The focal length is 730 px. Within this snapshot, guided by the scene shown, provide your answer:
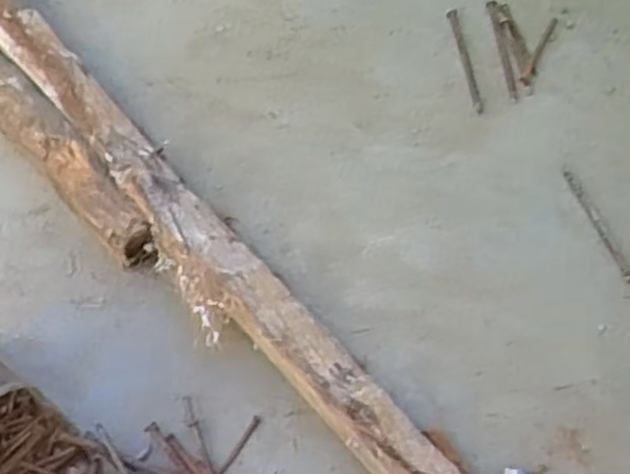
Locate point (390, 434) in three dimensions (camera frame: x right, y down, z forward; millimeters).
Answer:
(43, 113, 420)

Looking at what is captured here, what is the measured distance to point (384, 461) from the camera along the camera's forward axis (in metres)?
0.410

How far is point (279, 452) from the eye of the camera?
0.450 metres

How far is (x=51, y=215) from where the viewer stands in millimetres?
517

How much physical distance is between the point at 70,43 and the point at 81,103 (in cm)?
10.2

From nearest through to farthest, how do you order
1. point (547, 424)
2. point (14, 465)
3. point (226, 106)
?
1. point (14, 465)
2. point (547, 424)
3. point (226, 106)

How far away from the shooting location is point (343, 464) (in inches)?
17.60

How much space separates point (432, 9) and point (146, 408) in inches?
15.64

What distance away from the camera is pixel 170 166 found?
52.3 cm

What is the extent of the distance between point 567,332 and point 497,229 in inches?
3.42

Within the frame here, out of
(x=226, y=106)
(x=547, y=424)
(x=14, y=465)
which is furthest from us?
(x=226, y=106)

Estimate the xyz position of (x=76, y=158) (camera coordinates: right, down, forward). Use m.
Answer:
(-0.157, -0.052, 0.483)

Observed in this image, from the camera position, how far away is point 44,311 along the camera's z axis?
19.13 inches

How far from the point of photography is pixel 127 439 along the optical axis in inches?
17.75

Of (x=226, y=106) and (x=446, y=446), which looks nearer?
(x=446, y=446)

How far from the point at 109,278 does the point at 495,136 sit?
0.306 m

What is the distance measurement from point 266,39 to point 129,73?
0.373 ft

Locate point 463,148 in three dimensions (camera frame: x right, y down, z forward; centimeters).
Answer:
(11.3, -6.8, 55.8)

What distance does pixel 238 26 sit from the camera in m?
0.604

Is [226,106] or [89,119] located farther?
[226,106]

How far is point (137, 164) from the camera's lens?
1.618 ft

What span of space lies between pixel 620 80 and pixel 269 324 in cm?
37.0
